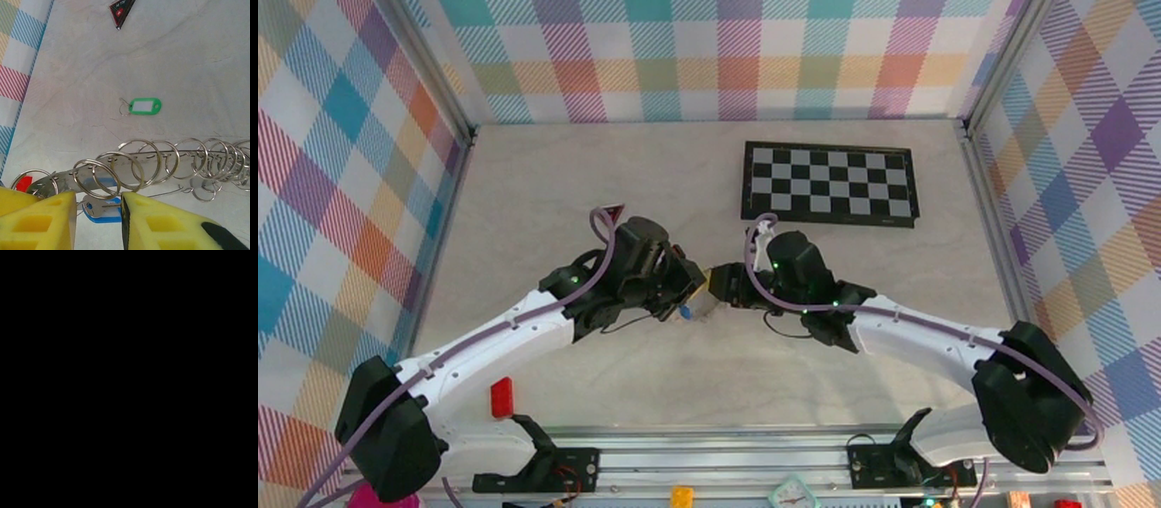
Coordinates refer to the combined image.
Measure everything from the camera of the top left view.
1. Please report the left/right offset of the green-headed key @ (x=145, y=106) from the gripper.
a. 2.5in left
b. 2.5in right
b
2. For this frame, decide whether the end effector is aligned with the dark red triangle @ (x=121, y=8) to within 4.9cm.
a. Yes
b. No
b
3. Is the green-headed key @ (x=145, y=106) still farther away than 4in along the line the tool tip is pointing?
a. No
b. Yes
b
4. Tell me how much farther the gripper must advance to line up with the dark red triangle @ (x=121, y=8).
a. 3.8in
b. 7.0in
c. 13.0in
c
